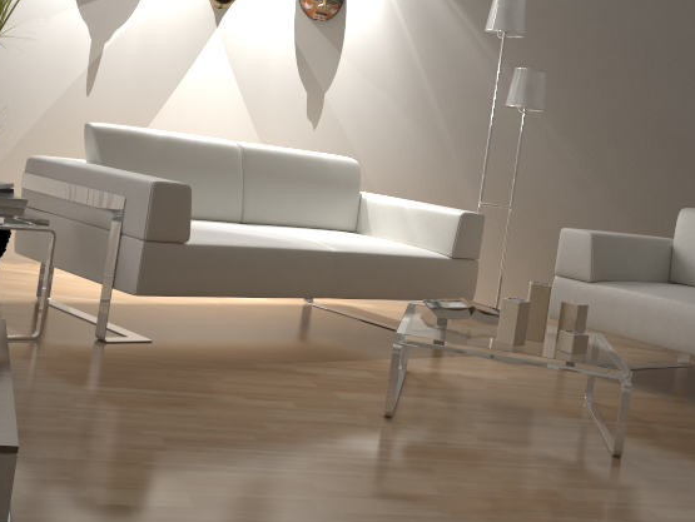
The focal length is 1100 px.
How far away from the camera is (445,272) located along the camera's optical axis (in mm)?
4735

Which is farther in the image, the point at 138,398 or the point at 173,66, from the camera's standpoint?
the point at 173,66

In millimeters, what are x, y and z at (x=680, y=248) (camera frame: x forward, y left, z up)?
(4943, -1493, 61)

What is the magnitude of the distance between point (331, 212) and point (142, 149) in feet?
3.44

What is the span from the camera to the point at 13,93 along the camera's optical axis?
5.26 metres

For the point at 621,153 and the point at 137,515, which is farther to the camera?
the point at 621,153

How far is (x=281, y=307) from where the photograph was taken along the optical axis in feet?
17.0

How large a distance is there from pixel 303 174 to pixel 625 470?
2.27 metres

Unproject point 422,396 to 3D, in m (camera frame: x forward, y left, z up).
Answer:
(3.71, -0.25, -0.44)

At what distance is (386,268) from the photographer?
4481mm

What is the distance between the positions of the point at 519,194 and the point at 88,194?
297 cm

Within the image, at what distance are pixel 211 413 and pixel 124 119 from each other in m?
2.72

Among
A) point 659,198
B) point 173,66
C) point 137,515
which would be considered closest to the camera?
point 137,515

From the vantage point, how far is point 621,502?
2819 mm

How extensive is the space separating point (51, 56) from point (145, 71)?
0.46m

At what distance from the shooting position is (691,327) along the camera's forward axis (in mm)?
4221

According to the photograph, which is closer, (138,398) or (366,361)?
(138,398)

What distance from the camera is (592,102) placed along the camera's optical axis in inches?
247

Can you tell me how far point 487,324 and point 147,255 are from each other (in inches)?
46.2

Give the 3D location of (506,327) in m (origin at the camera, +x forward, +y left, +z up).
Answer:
(3.42, -0.49, -0.20)

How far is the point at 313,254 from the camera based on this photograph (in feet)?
13.8

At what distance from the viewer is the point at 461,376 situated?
4152mm

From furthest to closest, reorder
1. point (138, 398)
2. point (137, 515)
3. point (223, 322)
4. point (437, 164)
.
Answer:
point (437, 164)
point (223, 322)
point (138, 398)
point (137, 515)
